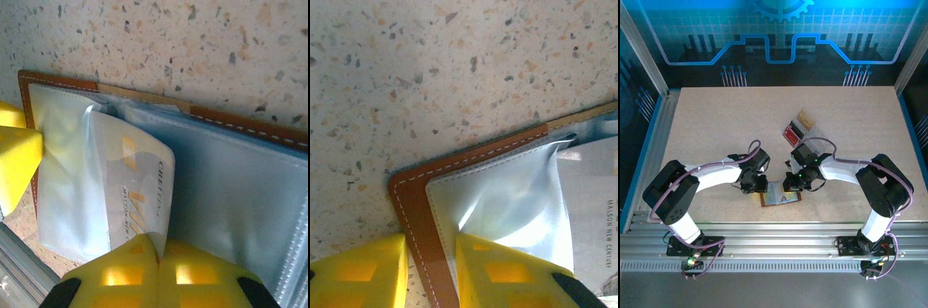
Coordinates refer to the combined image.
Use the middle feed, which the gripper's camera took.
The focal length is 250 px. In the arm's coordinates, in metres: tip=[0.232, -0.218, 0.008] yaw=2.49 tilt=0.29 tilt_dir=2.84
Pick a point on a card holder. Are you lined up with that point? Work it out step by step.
Card holder: at (416, 211)
Where the gripper would land: (431, 245)
Gap right in the picture ≈ -0.006 m
Gap up in the picture ≈ 0.017 m
Picture right, in the arm's axes = (cos(yaw), sin(yaw)) = (cos(2.49), sin(2.49)) = (-0.795, 0.606)
Picture up, in the arm's axes = (-sin(yaw), cos(yaw)) = (-0.606, -0.795)
Move = gap right × picture right + gap up × picture up = -0.006 × (-0.795, 0.606) + 0.017 × (-0.606, -0.795) = (-0.006, -0.017) m
New position = tip + move = (0.232, -0.218) + (-0.006, -0.017) = (0.226, -0.235) m
Length of the move = √((-0.006)² + (-0.017)²) = 0.018 m
Lined up (within 0.02 m)? 0.018 < 0.02, so yes
